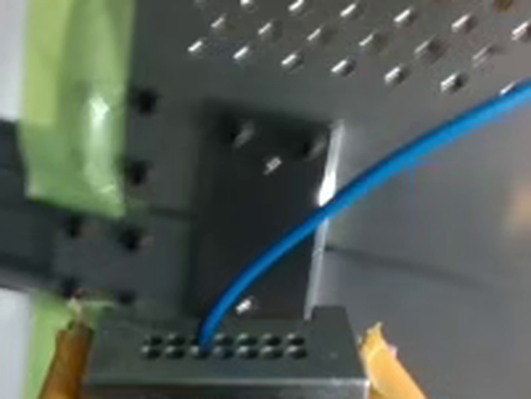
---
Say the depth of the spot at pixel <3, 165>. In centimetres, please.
Depth: 37.0cm.
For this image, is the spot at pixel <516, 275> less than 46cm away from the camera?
yes
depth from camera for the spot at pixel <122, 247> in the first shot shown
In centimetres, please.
About 34.4cm from the camera.
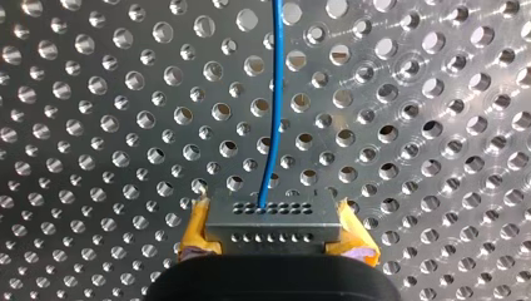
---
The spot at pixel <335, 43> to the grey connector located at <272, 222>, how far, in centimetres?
I get 9.8cm.
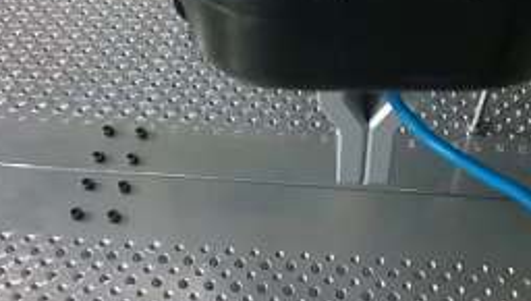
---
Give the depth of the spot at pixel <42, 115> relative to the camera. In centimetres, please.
The spot at pixel <42, 115> sits about 60.7cm away.
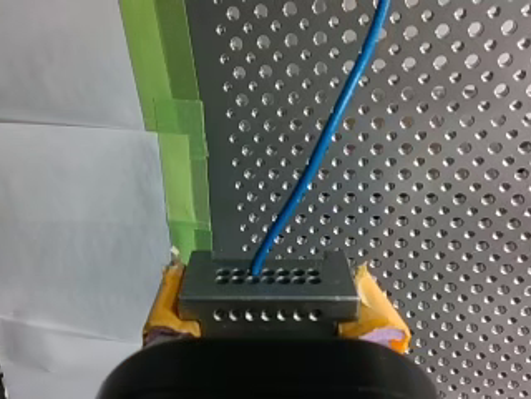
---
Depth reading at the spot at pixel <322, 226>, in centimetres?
41.3cm, roughly.
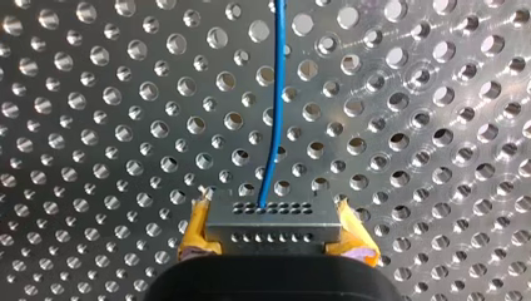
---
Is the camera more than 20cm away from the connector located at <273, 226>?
no
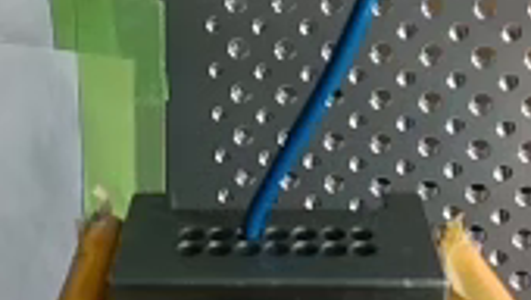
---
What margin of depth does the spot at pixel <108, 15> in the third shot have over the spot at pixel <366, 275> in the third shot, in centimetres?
Estimated 20.8cm.
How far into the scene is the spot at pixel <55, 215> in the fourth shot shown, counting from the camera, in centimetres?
The camera is 47.7cm from the spot at pixel <55, 215> in the fourth shot shown.
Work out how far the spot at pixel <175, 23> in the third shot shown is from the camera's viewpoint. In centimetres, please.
About 68.5cm from the camera.
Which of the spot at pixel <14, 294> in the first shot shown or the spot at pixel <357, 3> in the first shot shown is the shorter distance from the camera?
The spot at pixel <357, 3> in the first shot shown is in front.
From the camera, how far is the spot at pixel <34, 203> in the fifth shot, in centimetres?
Around 22.7cm.
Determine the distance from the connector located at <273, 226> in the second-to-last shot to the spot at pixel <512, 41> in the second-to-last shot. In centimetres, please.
~13.5cm
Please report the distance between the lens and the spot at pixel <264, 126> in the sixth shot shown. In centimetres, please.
Depth: 40.5cm.
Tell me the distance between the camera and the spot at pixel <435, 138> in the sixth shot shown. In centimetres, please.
Somewhere near 39.1cm.
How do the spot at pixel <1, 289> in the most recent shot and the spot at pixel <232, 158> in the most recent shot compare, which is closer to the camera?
The spot at pixel <232, 158> in the most recent shot, I think.
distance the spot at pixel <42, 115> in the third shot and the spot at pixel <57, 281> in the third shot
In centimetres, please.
It's about 17.9cm.
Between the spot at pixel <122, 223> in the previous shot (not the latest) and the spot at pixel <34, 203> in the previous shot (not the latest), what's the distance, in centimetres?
That's roughly 5.4cm.
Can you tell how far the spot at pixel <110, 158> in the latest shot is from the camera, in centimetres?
Its depth is about 42.9cm.
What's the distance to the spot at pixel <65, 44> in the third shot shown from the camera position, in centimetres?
Roughly 66.9cm from the viewpoint.
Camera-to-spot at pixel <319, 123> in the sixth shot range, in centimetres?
The camera is 39.9cm from the spot at pixel <319, 123> in the sixth shot.
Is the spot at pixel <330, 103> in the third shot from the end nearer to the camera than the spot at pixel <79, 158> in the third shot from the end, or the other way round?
The spot at pixel <330, 103> in the third shot from the end sits closer.
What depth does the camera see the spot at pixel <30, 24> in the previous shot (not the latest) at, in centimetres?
Roughly 18.4cm from the viewpoint.
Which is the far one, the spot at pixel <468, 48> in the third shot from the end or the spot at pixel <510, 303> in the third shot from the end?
The spot at pixel <510, 303> in the third shot from the end is more distant.
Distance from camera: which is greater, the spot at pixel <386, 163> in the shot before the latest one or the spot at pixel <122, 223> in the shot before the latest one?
the spot at pixel <122, 223> in the shot before the latest one
